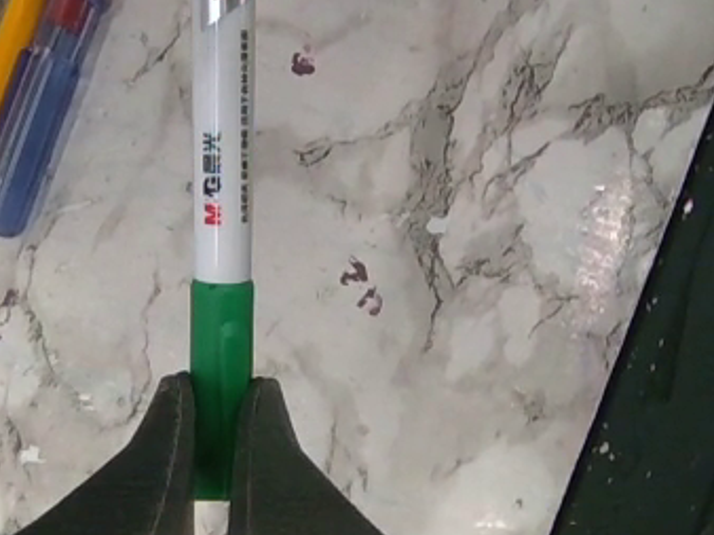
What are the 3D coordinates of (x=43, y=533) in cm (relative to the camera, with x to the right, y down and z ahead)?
(-3.1, 2.6, 7.8)

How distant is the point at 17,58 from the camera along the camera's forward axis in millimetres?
289

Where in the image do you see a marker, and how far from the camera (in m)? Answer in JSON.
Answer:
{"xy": [222, 178], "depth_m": 0.132}

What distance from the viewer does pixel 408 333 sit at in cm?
29.2

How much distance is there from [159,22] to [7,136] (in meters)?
0.071

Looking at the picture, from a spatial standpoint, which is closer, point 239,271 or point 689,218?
point 239,271

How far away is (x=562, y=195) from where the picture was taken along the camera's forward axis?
0.982 feet

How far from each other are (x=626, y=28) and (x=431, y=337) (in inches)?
5.13

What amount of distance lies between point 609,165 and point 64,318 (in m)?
0.201

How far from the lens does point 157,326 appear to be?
0.291 metres

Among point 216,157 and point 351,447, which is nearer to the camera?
point 216,157

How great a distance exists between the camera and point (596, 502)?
285 millimetres

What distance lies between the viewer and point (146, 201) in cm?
29.7

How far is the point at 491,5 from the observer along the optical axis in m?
0.309

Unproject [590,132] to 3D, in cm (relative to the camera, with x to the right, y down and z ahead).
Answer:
(8.1, -4.7, 30.3)

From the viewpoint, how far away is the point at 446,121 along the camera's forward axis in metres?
0.303

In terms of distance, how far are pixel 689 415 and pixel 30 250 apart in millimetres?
238
